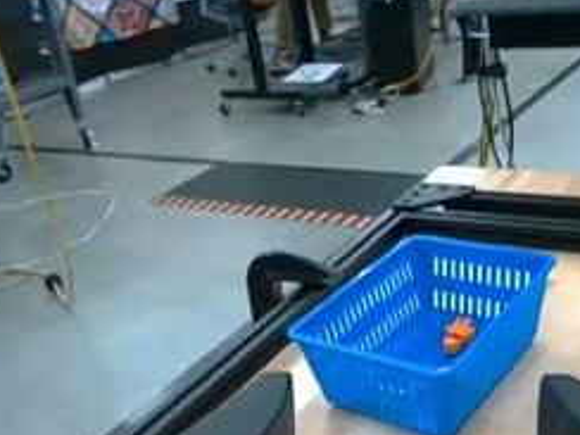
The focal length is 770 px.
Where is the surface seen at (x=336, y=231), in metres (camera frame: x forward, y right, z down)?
(2.868, 0.176, 0.056)

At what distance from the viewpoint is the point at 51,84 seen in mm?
4709

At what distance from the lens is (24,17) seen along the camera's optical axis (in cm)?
465.0

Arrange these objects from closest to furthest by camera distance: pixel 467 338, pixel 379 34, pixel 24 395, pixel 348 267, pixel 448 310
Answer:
1. pixel 467 338
2. pixel 448 310
3. pixel 348 267
4. pixel 24 395
5. pixel 379 34

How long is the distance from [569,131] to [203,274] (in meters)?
1.704

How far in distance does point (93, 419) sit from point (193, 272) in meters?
0.836

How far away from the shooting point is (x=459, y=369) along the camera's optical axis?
0.414 meters

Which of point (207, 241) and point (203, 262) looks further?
point (207, 241)

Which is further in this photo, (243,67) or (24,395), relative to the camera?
(243,67)

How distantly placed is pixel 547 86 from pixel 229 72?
2395 millimetres

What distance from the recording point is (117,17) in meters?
5.729

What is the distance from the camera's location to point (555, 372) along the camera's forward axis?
471mm

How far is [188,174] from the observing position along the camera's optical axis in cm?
376.8

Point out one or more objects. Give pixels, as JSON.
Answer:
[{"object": "orange trinket", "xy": [459, 333]}]

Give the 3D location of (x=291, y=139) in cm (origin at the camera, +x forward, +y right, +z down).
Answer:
(402.8, 1.4, -39.9)

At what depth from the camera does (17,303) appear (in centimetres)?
279.6

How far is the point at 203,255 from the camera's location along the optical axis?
288.2cm

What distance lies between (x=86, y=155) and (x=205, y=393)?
4.054m
